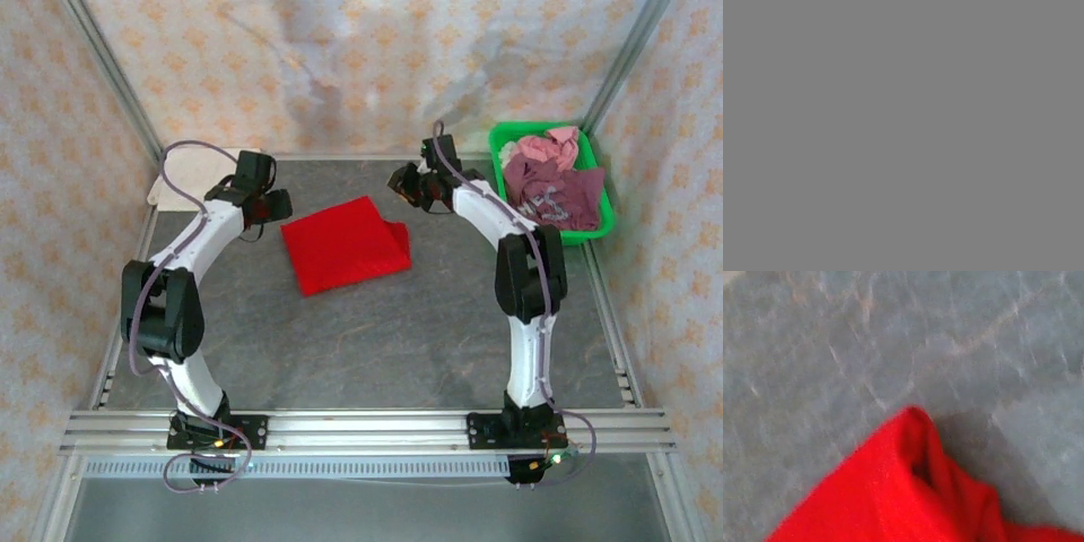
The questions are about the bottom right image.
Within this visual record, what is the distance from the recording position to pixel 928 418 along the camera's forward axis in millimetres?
225

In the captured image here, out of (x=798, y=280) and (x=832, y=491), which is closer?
(x=832, y=491)

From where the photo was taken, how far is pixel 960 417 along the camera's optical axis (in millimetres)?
229

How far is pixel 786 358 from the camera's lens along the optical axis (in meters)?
0.331

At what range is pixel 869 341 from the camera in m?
0.273

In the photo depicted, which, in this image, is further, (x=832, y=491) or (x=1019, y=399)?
(x=832, y=491)

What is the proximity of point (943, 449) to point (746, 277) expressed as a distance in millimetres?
246

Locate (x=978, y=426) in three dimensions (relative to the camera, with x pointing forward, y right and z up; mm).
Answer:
(222, 36, -10)

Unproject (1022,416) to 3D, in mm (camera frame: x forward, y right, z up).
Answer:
(207, 54, -5)

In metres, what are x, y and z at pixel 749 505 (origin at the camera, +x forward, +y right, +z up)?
(0.364, -0.127, -0.081)

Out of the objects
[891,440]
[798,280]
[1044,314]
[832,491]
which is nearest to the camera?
[1044,314]

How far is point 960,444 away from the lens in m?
0.229

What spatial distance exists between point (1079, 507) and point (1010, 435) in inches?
1.71

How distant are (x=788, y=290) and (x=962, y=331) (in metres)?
0.160

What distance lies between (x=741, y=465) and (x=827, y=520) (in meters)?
0.146

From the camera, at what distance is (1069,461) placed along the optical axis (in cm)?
19.3

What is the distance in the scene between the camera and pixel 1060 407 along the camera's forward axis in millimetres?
196

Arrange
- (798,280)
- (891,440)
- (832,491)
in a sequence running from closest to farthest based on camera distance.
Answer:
(891,440)
(832,491)
(798,280)

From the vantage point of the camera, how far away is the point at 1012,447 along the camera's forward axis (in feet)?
0.689

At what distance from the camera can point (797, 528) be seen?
282mm

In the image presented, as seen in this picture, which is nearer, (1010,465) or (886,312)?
(1010,465)

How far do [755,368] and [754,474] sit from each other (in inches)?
3.31

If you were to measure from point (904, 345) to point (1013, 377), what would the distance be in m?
0.071
